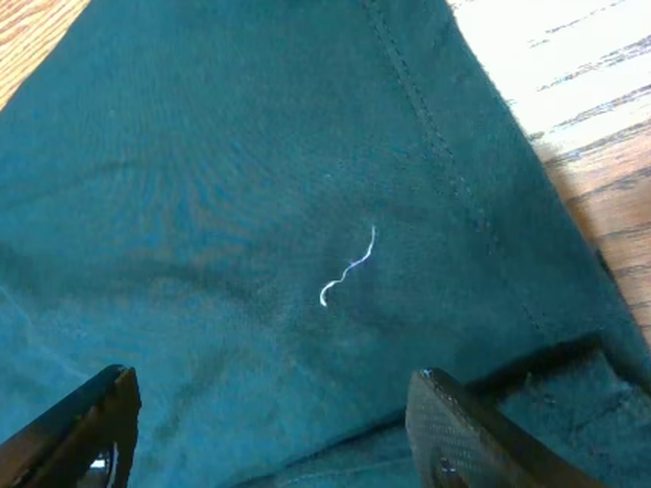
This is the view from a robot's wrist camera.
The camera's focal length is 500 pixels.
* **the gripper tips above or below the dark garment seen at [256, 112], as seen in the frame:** Below.
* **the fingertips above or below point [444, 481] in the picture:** Above.
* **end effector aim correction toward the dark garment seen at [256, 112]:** 6 mm to the left and 31 mm up.
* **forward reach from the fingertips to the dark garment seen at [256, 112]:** 98 mm.
